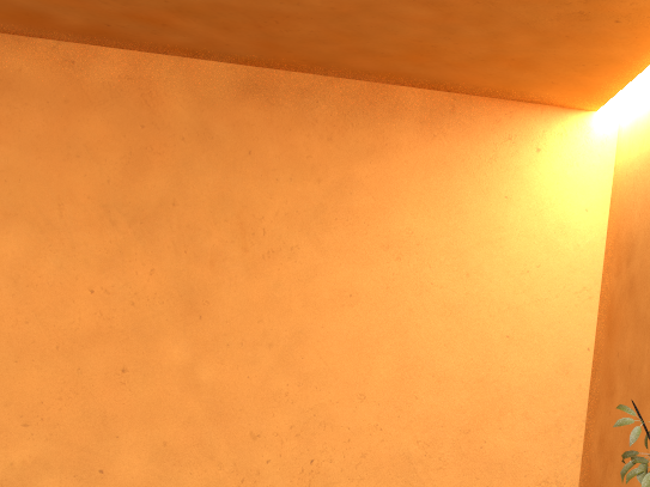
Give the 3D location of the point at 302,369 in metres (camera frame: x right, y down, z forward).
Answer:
(-0.12, 0.65, 5.47)

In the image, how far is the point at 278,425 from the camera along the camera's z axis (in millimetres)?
5442

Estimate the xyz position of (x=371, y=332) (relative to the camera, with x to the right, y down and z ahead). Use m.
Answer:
(0.24, 0.46, 5.49)

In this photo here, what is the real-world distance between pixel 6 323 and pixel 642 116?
11.0 feet

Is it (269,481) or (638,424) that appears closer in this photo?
(638,424)

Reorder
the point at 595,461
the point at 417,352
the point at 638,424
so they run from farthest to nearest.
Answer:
the point at 417,352, the point at 595,461, the point at 638,424

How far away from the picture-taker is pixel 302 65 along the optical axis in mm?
5459

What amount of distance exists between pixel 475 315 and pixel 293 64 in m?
1.59

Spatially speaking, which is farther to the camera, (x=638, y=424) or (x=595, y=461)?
(x=595, y=461)

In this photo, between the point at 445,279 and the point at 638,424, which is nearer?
the point at 638,424

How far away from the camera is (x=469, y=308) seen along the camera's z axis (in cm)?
549

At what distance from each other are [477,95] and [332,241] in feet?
3.55

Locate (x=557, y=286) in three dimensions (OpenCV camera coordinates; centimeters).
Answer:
(122, 23, 550)

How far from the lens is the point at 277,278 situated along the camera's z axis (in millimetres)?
5515

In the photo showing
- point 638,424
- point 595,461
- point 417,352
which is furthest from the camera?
point 417,352

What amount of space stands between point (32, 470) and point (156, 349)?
0.87 metres

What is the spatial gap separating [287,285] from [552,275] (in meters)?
1.38

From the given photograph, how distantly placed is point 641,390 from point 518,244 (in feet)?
4.01

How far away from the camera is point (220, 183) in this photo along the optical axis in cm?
556

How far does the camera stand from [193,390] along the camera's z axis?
5462 millimetres

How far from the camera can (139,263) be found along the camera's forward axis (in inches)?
218

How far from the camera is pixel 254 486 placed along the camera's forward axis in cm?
541

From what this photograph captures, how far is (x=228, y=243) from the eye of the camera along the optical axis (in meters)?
5.53
